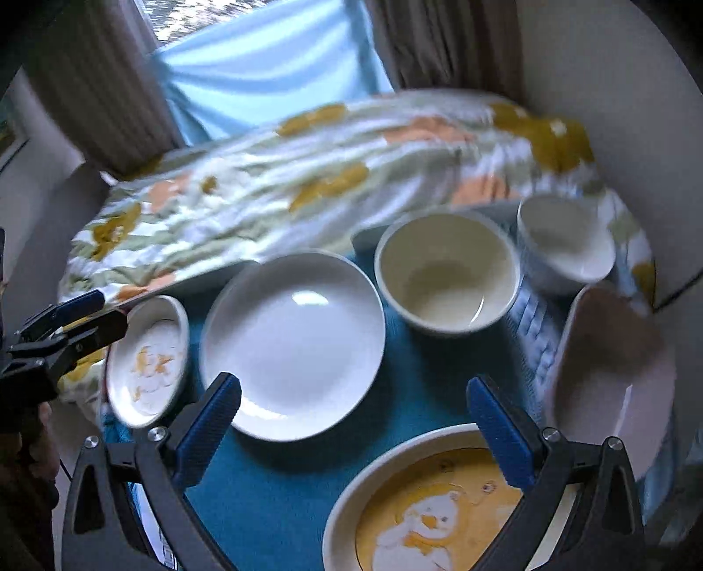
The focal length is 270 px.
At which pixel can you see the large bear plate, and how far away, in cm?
(430, 514), 14.7 cm

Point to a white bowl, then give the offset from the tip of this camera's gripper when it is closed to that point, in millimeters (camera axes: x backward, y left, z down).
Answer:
(566, 237), offset (-94, -236, -106)

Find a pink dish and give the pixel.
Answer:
[611,368]

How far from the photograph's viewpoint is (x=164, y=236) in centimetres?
71.7

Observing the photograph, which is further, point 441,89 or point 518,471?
point 441,89

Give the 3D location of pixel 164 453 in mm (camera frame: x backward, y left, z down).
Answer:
(-54, 53, 44)

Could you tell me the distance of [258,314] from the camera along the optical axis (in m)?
0.27

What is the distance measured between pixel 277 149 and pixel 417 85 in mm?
761

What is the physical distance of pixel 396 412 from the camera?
20.6cm

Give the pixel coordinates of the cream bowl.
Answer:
(443,276)

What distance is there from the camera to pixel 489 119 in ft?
2.23

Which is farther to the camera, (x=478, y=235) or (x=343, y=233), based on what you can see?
(x=343, y=233)

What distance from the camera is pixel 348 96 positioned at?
42.20 inches

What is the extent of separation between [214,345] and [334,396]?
12.9 centimetres

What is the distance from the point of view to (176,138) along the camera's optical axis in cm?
97.9

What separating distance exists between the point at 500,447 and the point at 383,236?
17.6 centimetres

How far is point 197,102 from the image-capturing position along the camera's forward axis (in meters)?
0.92

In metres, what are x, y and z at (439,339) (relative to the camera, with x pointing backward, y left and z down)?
(-0.227, -0.077, 0.035)

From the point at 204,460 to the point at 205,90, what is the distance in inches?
59.17

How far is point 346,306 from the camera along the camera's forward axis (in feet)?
0.81
